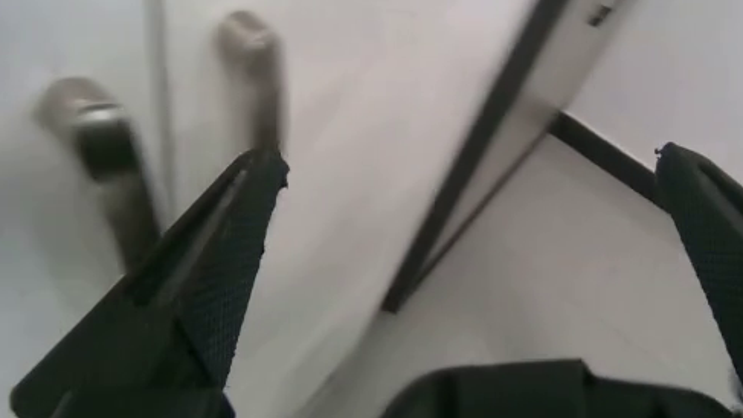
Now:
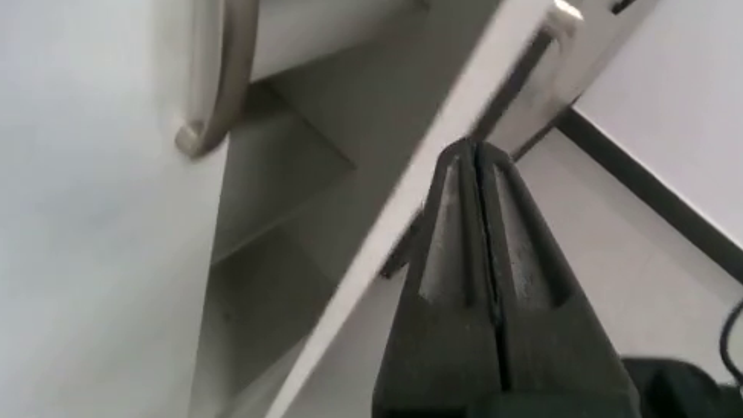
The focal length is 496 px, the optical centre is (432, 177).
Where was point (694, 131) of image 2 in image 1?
[690, 124]
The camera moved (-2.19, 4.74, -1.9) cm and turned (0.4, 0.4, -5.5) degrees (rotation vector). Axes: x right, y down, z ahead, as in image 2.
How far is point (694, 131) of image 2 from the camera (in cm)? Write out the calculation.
Same point in image 1: (690, 124)
Lens distortion: small
Without the rotation = (690, 124) rotated by (-0.4, -0.4, 5.5) degrees = (689, 152)
Parallax in y = 152 − 131 = 21 px
Pixels from centre = 152 − 177 = -25 px
Depth = (focal length × move down − pixels from centre × move ahead) / parallax = (496 × 4.74 − (-25) × (-1.9)) / 21 = (2351.04 − 47.5) / 21 = 2303.54 / 21 = 109.7 cm
